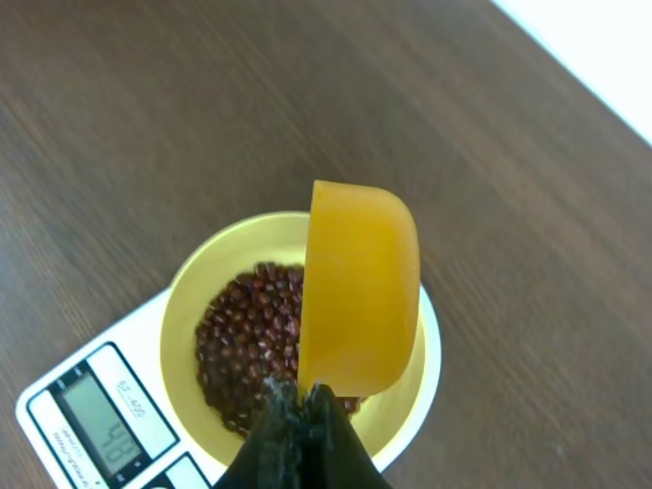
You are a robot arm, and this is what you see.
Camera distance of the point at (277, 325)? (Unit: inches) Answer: Approximately 9.0 inches.
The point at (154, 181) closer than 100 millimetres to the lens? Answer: No.
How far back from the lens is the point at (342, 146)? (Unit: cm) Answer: About 33.4 centimetres from the camera.
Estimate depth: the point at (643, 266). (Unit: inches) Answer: The depth is 13.3 inches.
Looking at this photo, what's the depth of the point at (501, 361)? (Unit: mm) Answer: It's about 293 millimetres away.
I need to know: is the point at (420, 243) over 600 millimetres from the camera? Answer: No.
